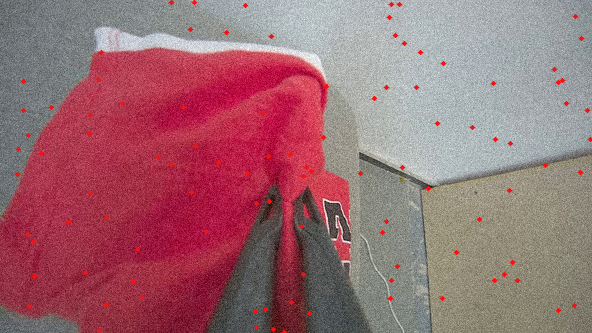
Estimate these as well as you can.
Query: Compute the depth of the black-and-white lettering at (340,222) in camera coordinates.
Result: About 9.5 in.
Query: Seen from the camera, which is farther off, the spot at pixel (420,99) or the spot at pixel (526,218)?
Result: The spot at pixel (526,218).
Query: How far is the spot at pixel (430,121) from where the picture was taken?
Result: About 22.6 in.
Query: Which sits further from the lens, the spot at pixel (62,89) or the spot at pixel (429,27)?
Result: The spot at pixel (429,27).
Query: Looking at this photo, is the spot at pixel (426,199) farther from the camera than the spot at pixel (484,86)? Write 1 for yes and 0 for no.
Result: 1
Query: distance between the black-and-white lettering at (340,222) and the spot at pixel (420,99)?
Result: About 17.0 in.
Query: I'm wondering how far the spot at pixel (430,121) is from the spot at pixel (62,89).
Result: About 26.5 in.
